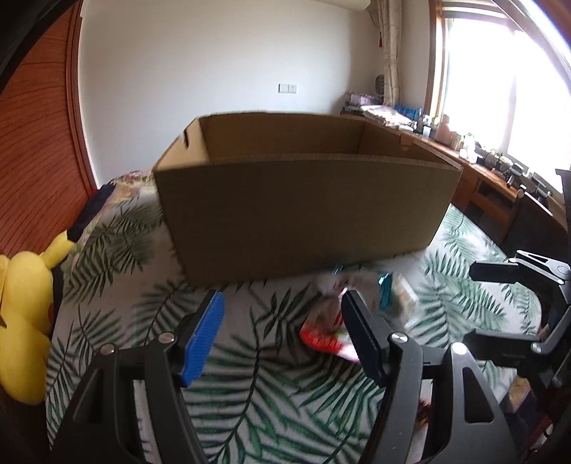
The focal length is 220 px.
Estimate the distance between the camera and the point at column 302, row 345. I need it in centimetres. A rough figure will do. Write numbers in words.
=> sixteen centimetres
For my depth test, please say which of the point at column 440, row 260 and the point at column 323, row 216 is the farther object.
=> the point at column 440, row 260
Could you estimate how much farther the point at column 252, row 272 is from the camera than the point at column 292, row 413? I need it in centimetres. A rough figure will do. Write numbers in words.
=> eight centimetres
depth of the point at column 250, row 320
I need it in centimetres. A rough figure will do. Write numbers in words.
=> eighteen centimetres
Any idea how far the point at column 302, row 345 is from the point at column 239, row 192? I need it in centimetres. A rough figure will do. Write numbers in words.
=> thirteen centimetres
